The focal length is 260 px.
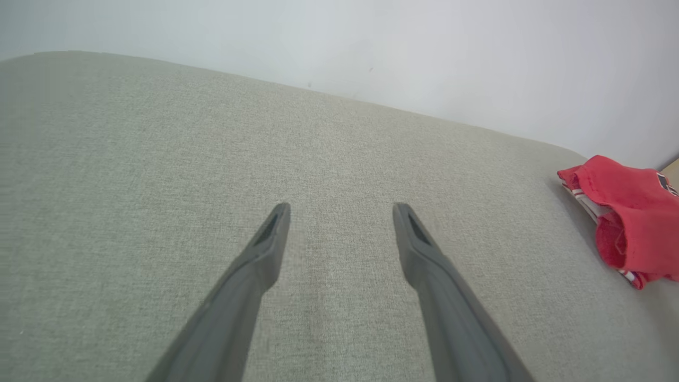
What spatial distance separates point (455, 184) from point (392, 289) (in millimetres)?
158

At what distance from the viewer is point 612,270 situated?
27.3cm

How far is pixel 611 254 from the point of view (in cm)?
27.2

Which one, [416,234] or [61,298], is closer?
[416,234]

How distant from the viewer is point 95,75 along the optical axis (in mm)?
269

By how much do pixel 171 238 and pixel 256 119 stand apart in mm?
152

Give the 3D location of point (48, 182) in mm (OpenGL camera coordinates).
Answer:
(-202, 2, -172)

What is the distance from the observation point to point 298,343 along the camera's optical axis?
14.9 cm

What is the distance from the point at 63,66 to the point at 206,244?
298 millimetres

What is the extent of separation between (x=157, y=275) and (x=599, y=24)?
2.858ft

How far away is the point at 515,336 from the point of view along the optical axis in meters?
0.190

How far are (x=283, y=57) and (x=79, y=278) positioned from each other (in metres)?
0.469

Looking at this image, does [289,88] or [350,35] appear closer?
[289,88]

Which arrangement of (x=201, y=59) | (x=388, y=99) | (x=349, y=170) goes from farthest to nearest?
1. (x=388, y=99)
2. (x=201, y=59)
3. (x=349, y=170)

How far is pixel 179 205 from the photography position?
183 millimetres

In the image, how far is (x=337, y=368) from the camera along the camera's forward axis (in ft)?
0.483

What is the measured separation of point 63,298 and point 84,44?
0.529 m

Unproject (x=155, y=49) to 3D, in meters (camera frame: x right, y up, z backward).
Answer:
(-0.328, 0.247, -0.459)

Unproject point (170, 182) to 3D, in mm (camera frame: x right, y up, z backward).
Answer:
(-125, 1, -194)

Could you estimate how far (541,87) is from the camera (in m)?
0.612

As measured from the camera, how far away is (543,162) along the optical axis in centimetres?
42.8

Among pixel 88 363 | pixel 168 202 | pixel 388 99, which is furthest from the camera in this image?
pixel 388 99

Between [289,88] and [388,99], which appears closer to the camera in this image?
[289,88]
